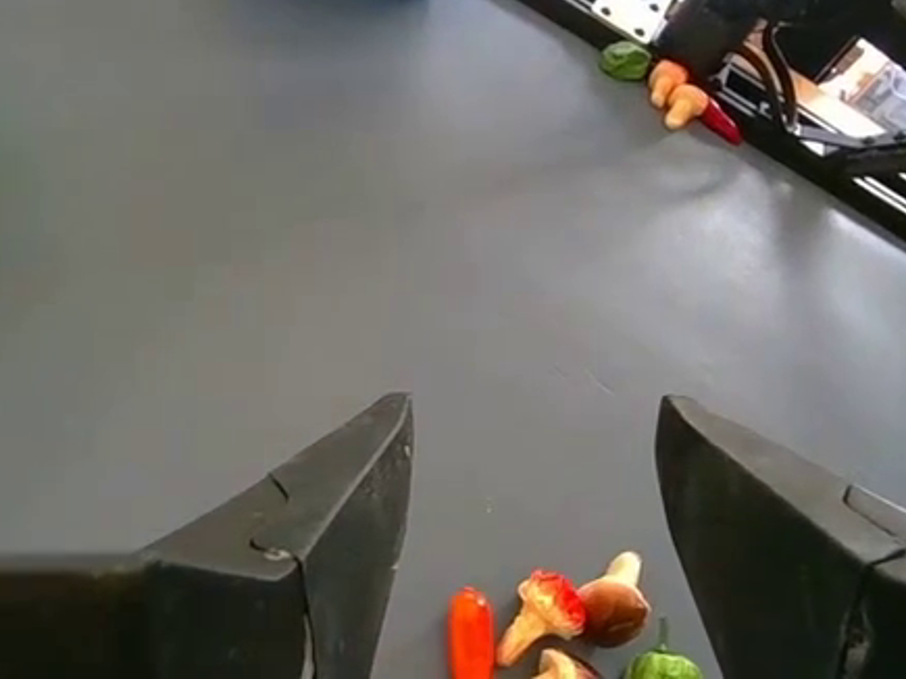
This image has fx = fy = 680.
With the origin at the red chili near (471, 613) and x increasing to the right in the image, is the green pepper near (623, 61)'s x coordinate negative or positive?
Answer:
positive
Assuming the green pepper near (623, 61) and the red chili near (471, 613) were identical in real size, which would cover more pixels, the red chili near (471, 613) or the green pepper near (623, 61)?
Answer:
the red chili
If someone looks at this photo as it is, which side, right or left, should they search for the green pepper near (623, 61)?
Answer:
right
Stretching a string straight from the camera to each, which of the red chili near (471, 613) or the green pepper near (623, 61) needs less string?
Answer:
the red chili
